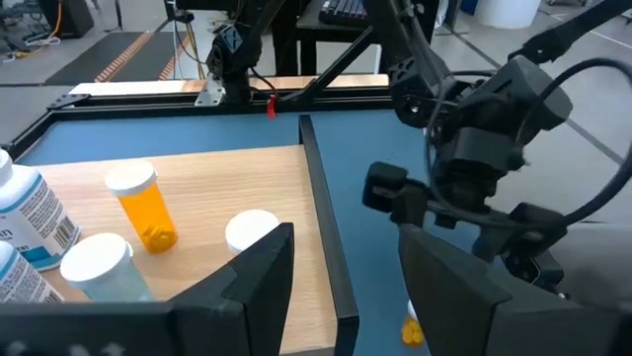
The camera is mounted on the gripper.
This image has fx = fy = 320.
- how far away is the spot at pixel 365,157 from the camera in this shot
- about 0.551 m
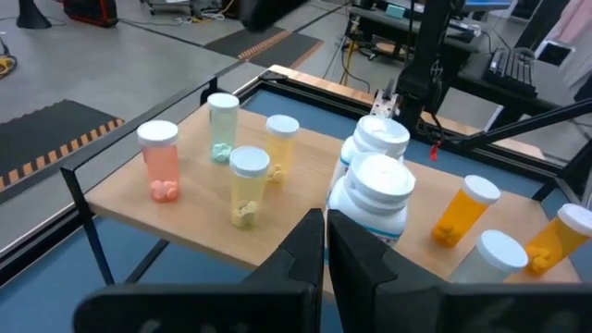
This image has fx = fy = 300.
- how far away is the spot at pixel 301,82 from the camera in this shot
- about 0.799 m
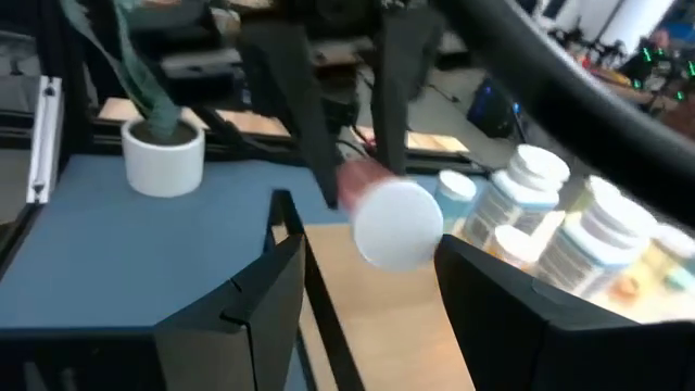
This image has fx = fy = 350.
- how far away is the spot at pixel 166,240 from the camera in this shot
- about 0.400 m
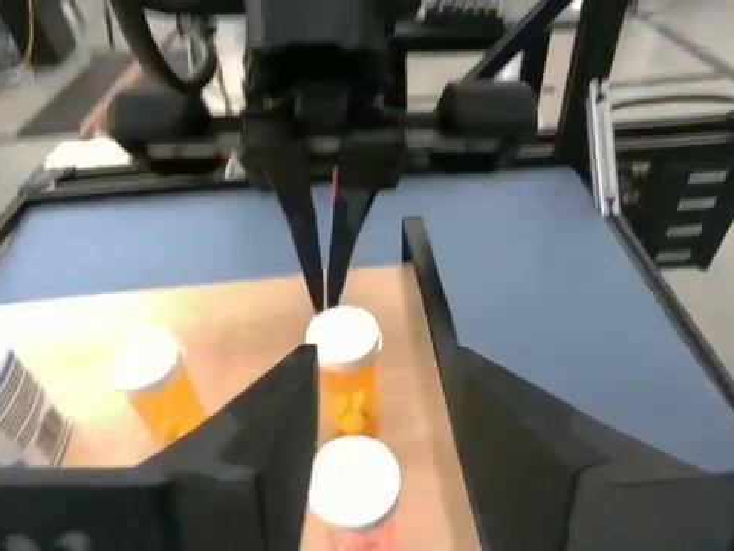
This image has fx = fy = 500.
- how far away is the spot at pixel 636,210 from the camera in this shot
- about 0.681 m
